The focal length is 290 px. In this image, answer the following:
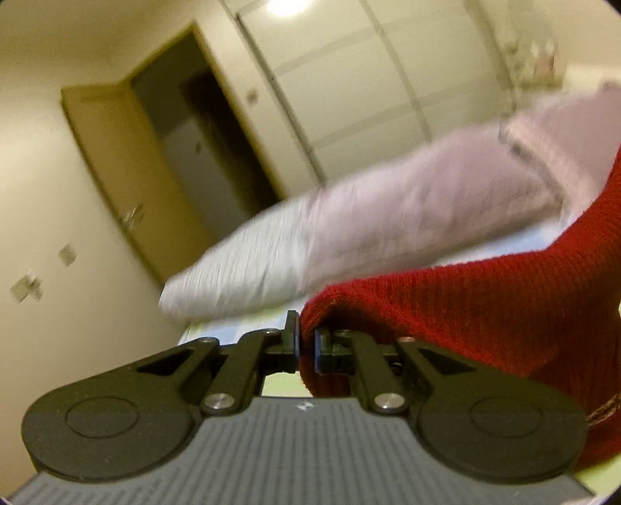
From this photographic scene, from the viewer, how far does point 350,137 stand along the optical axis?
6.835 feet

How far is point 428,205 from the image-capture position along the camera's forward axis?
0.678 metres

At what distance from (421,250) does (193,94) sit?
2.786 metres

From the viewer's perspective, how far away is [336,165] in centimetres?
219.5

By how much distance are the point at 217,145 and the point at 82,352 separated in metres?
2.399

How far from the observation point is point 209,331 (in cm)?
85.8

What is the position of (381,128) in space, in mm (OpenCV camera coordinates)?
(545, -934, 2017)

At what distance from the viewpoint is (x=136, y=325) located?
5.064ft

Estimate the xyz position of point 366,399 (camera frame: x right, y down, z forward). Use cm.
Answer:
(1.3, 3.4, 6.1)

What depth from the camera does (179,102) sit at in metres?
2.496

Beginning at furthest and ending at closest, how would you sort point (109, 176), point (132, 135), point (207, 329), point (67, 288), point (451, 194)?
point (132, 135) > point (109, 176) > point (67, 288) > point (207, 329) > point (451, 194)

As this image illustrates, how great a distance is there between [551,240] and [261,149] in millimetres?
2072

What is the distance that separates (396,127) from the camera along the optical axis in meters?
1.999

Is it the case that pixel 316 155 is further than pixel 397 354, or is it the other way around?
pixel 316 155

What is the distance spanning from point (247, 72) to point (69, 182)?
4.986ft

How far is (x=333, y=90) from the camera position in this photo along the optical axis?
1930mm

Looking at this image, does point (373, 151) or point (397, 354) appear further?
point (373, 151)
